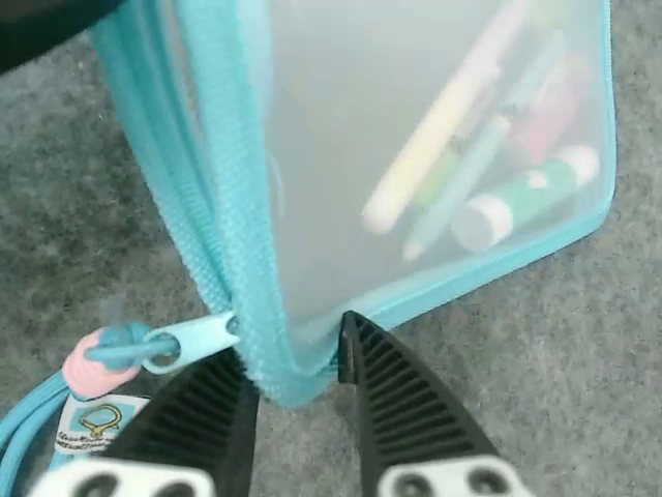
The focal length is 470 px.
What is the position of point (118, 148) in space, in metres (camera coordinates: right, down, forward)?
(-0.082, -0.037, 0.172)

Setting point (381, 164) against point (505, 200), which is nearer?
point (381, 164)

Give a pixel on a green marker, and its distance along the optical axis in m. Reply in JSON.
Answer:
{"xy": [518, 202], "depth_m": 0.208}

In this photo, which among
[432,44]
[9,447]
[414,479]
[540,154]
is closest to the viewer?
[414,479]

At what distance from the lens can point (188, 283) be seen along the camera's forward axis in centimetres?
18.0

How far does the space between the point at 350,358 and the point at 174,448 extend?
4.6cm

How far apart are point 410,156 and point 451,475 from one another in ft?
0.448

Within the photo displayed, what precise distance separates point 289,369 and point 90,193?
108 mm

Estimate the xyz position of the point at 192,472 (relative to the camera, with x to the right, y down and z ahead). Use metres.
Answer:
(-0.023, 0.035, 0.073)

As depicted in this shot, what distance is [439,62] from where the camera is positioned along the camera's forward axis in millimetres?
193

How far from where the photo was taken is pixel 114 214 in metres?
0.172

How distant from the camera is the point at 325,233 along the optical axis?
6.90 inches

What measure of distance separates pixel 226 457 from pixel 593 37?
0.250 m

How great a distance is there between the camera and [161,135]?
10.3 centimetres

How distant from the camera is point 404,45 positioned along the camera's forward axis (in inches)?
7.35

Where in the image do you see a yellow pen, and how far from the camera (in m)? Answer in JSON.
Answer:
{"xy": [434, 124], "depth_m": 0.193}

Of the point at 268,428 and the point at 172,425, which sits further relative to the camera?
the point at 268,428

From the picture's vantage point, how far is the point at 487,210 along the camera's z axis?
20.2 cm

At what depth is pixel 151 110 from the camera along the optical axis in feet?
0.337
